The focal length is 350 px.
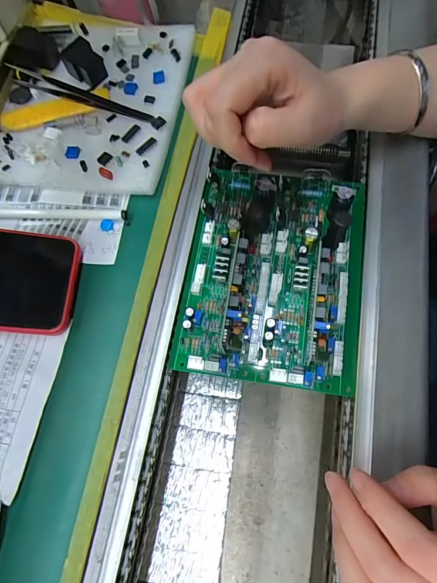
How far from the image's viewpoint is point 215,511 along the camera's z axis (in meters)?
0.306

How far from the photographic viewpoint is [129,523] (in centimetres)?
22.6

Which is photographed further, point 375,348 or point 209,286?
point 209,286

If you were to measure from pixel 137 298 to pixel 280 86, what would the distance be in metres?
0.164

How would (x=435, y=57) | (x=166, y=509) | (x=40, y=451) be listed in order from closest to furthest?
(x=40, y=451) < (x=435, y=57) < (x=166, y=509)

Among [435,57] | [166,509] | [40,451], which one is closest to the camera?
[40,451]

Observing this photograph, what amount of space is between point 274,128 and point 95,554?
10.77 inches

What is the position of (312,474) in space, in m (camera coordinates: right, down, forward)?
(0.088, 0.170, 0.316)

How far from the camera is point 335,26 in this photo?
57.0cm

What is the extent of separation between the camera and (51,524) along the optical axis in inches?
8.58

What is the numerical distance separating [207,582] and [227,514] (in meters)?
0.053

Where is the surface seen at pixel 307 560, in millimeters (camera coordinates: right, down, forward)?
(77, 235, 294)

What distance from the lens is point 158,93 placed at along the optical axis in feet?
1.069

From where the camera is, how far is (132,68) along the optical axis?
1.122ft

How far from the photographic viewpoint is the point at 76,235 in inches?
11.65

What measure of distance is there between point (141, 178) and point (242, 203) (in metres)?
0.084

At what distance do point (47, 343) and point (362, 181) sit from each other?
29.0 centimetres

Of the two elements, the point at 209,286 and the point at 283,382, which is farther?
the point at 209,286

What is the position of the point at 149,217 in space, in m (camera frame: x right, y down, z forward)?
(-0.056, -0.060, 0.294)

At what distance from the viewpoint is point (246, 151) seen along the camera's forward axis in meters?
0.212

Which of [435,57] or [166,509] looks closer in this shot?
[435,57]

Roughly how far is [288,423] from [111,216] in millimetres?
249

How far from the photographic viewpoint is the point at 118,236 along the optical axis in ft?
0.958
